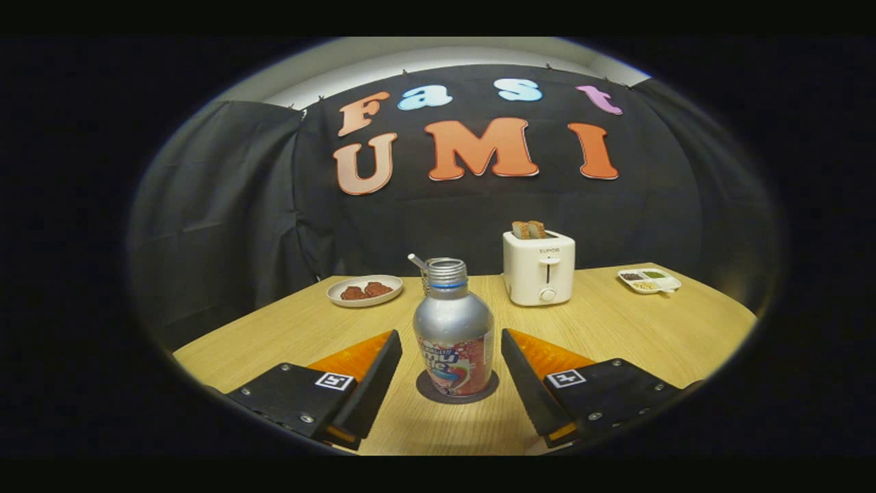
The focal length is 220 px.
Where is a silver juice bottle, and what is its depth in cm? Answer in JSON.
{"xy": [453, 328], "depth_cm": 17.4}
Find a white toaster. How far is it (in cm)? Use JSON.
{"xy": [538, 268], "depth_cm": 41.1}
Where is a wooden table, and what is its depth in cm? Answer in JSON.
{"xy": [616, 329], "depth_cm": 27.3}
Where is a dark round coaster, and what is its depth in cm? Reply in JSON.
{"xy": [458, 399], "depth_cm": 20.9}
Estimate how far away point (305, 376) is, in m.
0.070
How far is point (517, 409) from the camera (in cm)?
17.8
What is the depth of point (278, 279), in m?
0.892
